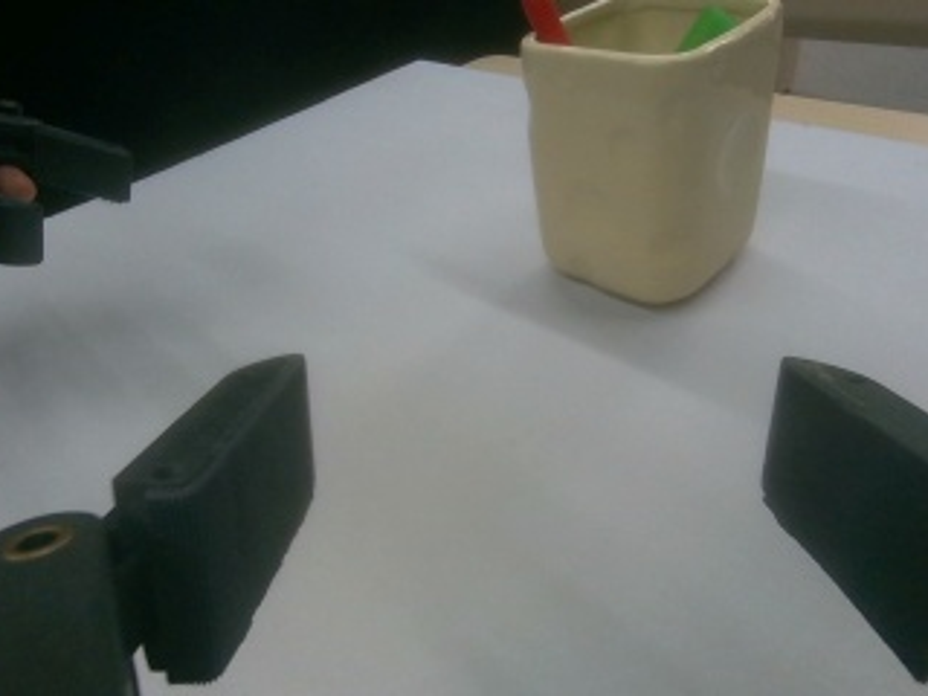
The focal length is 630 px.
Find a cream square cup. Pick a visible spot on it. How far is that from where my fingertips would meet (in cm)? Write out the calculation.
Where the fingertips would meet: pixel (530, 384), depth ≈ 11.2 cm
Cream square cup: pixel (651, 114), depth ≈ 22.7 cm
Ahead = object depth - fingertip depth = 22.7 - 11.2 = 11.5 cm
Right of the fingertips ≈ 5.3 cm
Down from the fingertips ≈ -9.1 cm
Distance = √(ahead² + right² + down²) = √(11.5² + 5.3² + (-9.1)²) = 15.6 cm
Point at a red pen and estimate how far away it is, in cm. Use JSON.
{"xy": [552, 33], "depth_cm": 25.3}
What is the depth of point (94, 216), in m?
0.458
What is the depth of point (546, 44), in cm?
24.5
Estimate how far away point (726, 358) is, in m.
0.259
